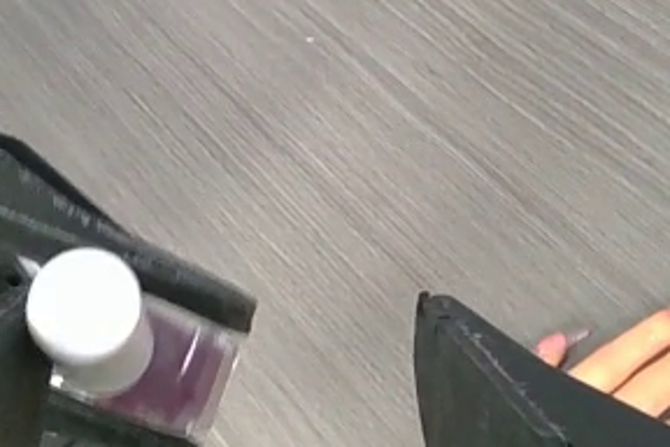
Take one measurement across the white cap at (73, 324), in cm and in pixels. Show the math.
Real size ~ 1.6 cm
Opposite edges: (31, 333), (143, 311)
Size in the image = sqrt((143 - 31)**2 + (333 - 311)**2) = 114 px
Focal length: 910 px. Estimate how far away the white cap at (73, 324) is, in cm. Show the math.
Distance from the camera = focal length * real size / size in the image = 910 * 1.6 / 114 = 12.8 cm
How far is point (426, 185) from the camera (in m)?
0.462
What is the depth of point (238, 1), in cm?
54.5
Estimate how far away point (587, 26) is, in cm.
44.1
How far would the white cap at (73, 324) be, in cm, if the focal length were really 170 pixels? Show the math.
Distance from the camera = focal length * real size / size in the image = 170 * 1.6 / 114 = 2.4 cm
